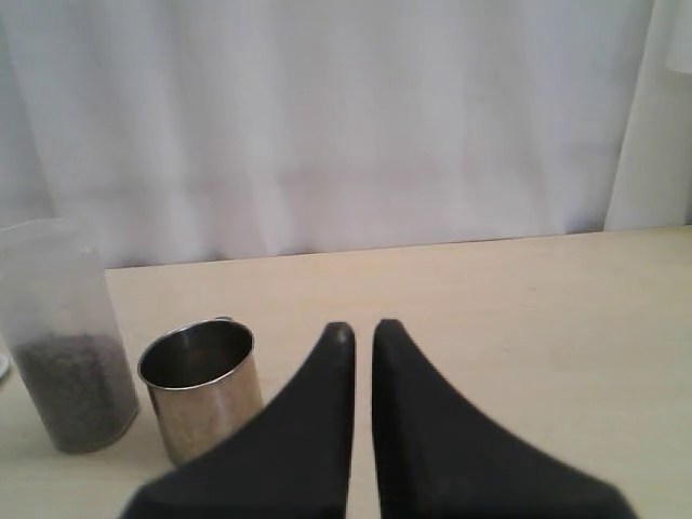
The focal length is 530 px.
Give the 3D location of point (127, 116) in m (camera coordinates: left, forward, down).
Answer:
(0.272, 0.670, -0.153)

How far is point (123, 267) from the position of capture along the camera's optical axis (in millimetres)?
772

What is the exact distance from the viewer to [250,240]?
2.462 ft

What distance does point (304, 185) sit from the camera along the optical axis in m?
0.712

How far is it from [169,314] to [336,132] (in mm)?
302

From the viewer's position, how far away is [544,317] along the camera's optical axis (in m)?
0.560

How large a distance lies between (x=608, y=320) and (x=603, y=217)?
238 mm

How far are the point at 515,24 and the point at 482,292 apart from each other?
31.3 cm

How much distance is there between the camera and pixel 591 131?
0.681m

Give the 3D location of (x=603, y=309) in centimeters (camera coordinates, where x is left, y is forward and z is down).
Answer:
(-27.2, 56.4, 7.4)

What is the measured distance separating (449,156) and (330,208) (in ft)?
0.564

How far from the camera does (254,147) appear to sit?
68.7cm

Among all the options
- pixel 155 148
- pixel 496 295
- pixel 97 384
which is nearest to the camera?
pixel 97 384

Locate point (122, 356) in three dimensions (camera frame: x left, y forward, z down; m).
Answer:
(0.182, 0.439, 0.096)

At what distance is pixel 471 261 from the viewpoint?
0.692 m

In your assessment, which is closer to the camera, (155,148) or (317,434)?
(317,434)

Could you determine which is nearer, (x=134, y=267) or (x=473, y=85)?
(x=473, y=85)

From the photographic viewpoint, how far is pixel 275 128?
676 mm

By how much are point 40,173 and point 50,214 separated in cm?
6.0

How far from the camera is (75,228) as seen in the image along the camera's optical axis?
15.72 inches

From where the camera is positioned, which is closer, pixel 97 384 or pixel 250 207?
pixel 97 384

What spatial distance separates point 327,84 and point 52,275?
39.9 cm

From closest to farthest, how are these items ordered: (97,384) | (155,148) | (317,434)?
(317,434) < (97,384) < (155,148)
